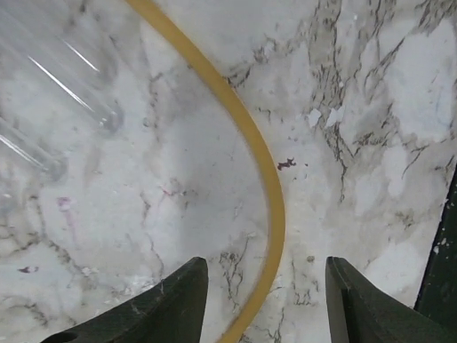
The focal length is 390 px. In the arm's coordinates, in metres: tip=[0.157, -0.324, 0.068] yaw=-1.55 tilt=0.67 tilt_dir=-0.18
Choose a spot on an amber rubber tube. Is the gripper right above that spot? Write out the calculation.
Amber rubber tube: pixel (276, 235)
Spot straight below the gripper: (256, 233)
Offset right in the image: about 0.011 m
Offset up in the image: about -0.001 m
Image right, in the arm's axes = (cos(yaw), sin(yaw)) = (cos(-1.55), sin(-1.55)) = (0.021, -1.000)
Image up, in the arm's axes = (-sin(yaw), cos(yaw)) = (1.000, 0.021)
Move = offset right * image right + offset up * image up = 0.011 * (0.021, -1.000) + (-0.001) * (1.000, 0.021) = (-0.001, -0.011) m
New position = tip + move = (0.157, -0.324) + (-0.001, -0.011) = (0.156, -0.335) m
Length of the move = sqrt((-0.001)^2 + (-0.011)^2) = 0.011 m
Lined up (within 0.02 m)? 0.011 < 0.02, so yes
